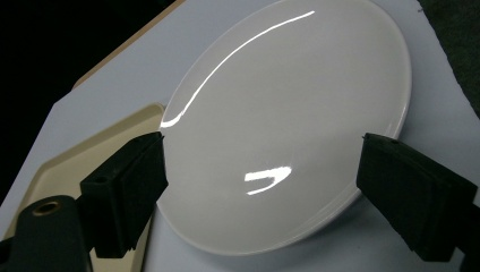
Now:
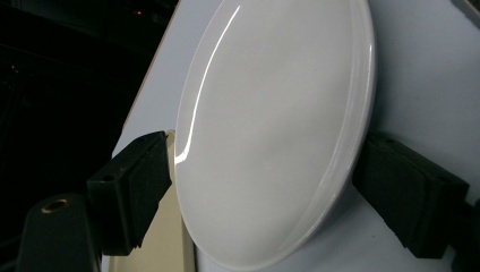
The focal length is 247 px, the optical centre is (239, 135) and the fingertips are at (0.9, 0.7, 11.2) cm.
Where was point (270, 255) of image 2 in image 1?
[261, 246]
